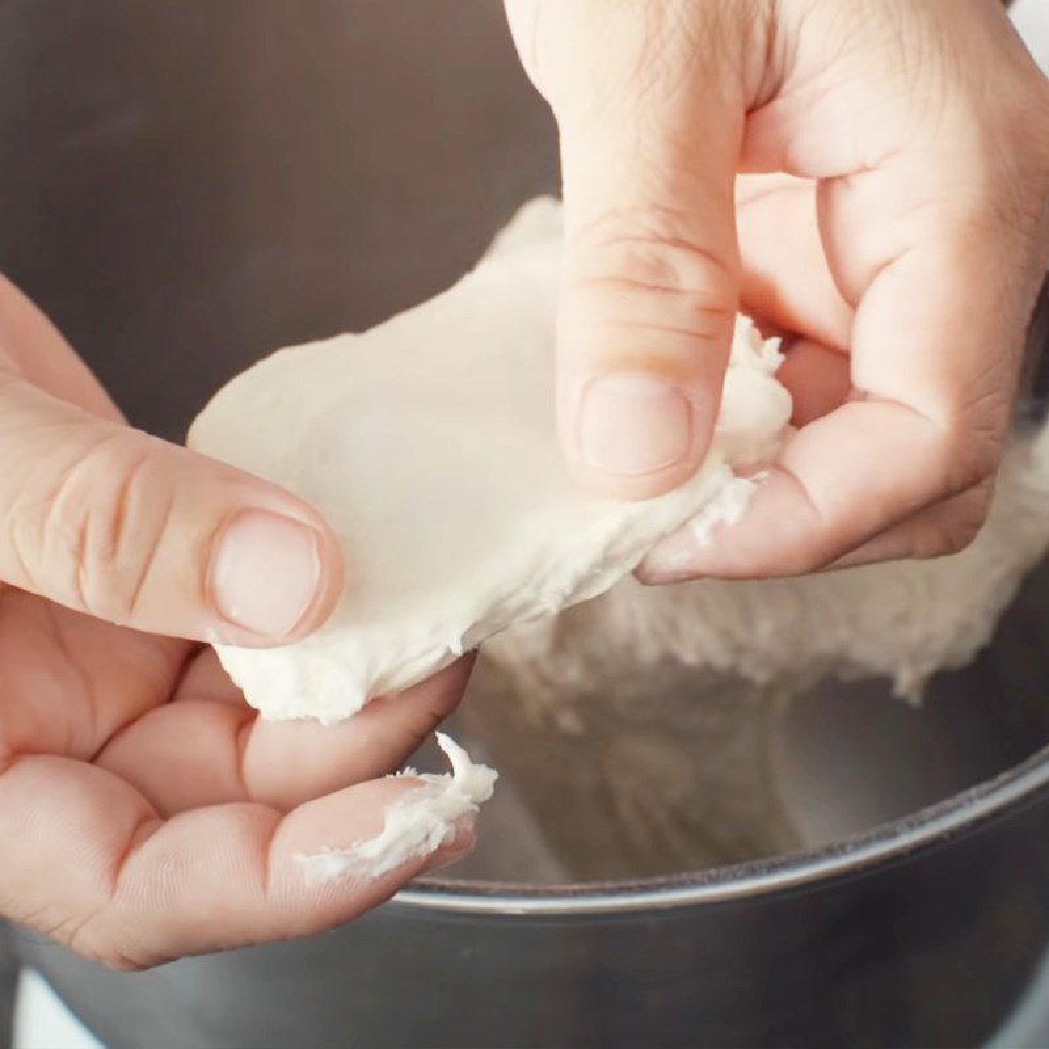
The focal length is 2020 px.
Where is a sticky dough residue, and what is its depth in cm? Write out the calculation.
Position in the image: (411, 821)
Endpoints: (316, 884), (492, 769)
Span in pixels = √((492 − 316)² + (884 − 769)²) = 210 px
True span ≈ 2.4 cm
Distance = focal length × true span / span in pixels = 2020 × 2.4 / 210 = 23.1 cm
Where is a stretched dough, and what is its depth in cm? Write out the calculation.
Position in the image: (456, 477)
Endpoints: (220, 651), (750, 325)
Span in pixels = √((750 − 220)² + (651 − 325)²) = 622 px
True span ≈ 7.8 cm
Distance = focal length × true span / span in pixels = 2020 × 7.8 / 622 = 25.3 cm
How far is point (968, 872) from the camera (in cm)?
24.4
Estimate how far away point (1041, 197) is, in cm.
26.6
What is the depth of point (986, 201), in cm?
25.8
